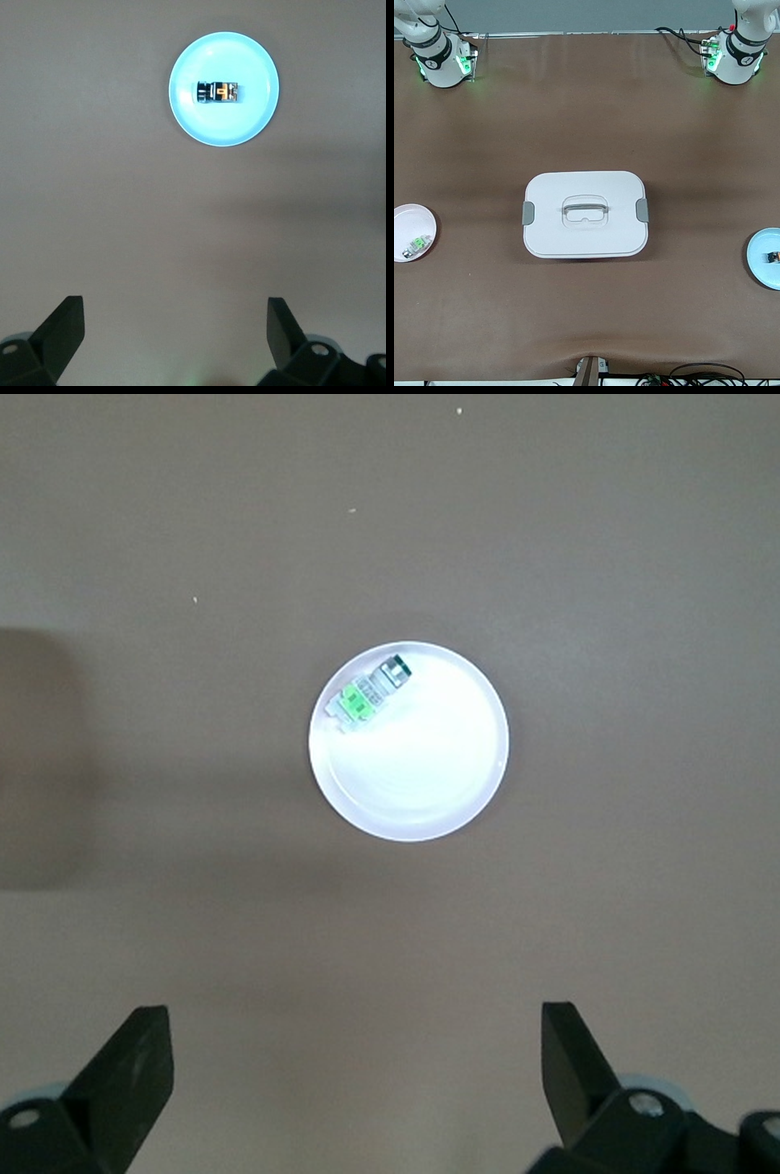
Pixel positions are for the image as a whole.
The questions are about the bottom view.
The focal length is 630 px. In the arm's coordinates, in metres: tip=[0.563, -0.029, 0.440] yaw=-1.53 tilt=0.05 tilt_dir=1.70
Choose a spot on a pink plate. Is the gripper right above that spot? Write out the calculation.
Pink plate: at (436, 794)
Going straight down, the gripper lands at: (406, 793)
Error right in the image ≈ 0.028 m
Error up in the image ≈ -0.001 m
Image right, in the arm's axes = (cos(yaw), sin(yaw)) = (cos(-1.53), sin(-1.53)) = (0.041, -0.999)
Image up, in the arm's axes = (-sin(yaw), cos(yaw)) = (0.999, 0.041)
Move = error right × image right + error up × image up = 0.028 × (0.041, -0.999) + (-0.001) × (0.999, 0.041) = (0.000, -0.028) m
Target = tip + move = (0.563, -0.029) + (0.000, -0.028) = (0.563, -0.057) m
Length of the move = √(0.000² + (-0.028)²) = 0.028 m
Lined up (within 0.02 m)? 0.028 ≥ 0.02, so no
